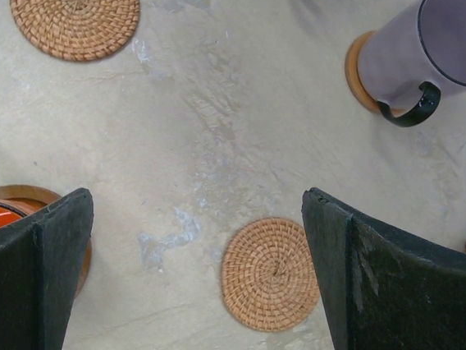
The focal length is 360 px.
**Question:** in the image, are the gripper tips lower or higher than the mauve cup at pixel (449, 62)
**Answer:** lower

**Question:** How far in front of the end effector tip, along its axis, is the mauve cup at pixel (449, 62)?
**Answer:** ~0.200 m

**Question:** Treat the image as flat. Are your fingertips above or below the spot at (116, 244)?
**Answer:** above

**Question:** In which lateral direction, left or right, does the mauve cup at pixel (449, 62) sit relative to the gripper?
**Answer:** right

